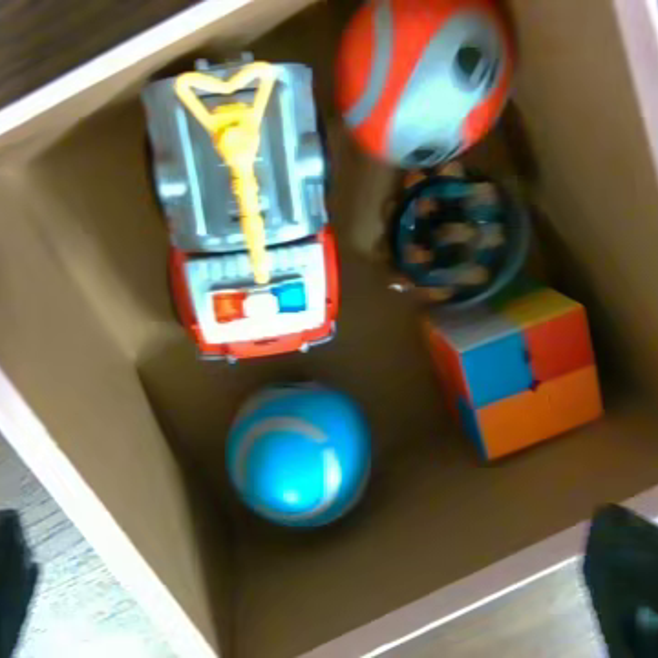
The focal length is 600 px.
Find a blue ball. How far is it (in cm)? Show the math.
Pixel: (298, 445)
Edge pixels: (227, 455), (370, 455)
Span in the image = 370 - 227 = 143 px
Physical span: about 5.7 cm
Distance = focal length * physical span / span in the image = 600 * 5.7 / 143 = 23.9 cm
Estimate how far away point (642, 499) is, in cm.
19.1
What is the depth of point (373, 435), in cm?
28.0
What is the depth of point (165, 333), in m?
0.254
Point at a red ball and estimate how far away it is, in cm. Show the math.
Pixel: (424, 55)
Edge pixels: (337, 84), (509, 84)
Span in the image = 509 - 337 = 172 px
Physical span: about 5.5 cm
Distance = focal length * physical span / span in the image = 600 * 5.5 / 172 = 19.2 cm
